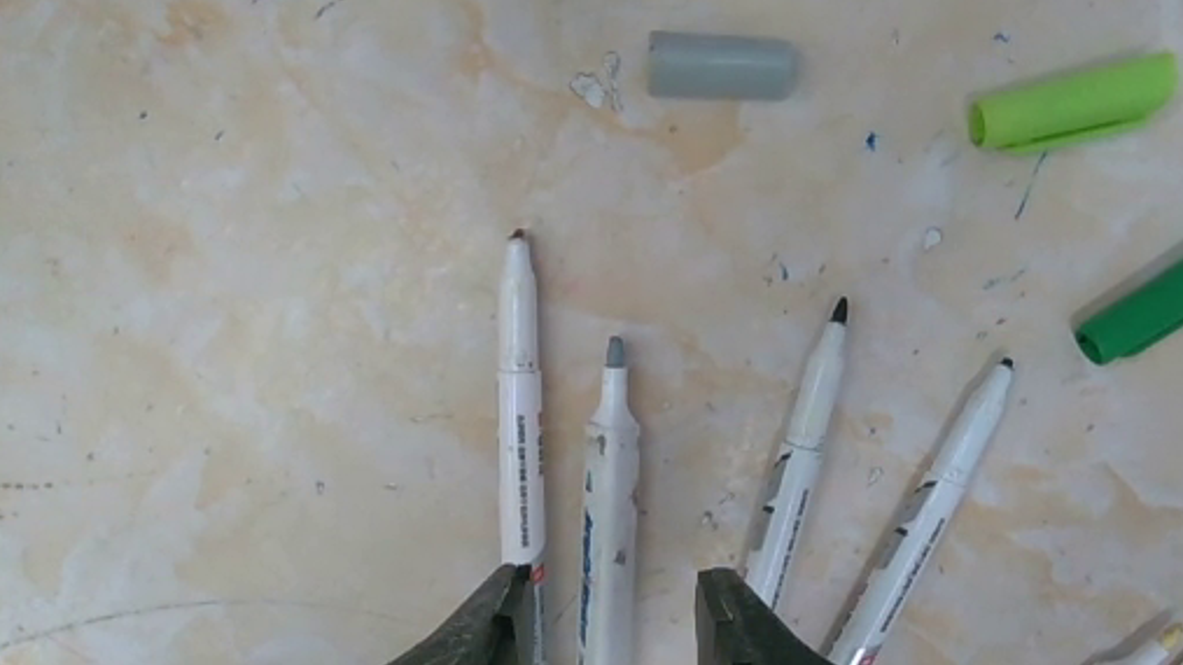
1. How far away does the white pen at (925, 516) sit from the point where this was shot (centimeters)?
Approx. 21.3cm.
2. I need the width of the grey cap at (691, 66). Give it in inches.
Approx. 0.5in.
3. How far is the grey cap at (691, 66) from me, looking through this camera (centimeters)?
Approx. 19.0cm.
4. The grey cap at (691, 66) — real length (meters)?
Approx. 0.031m.
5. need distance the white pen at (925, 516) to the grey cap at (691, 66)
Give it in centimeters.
Approx. 11.3cm.
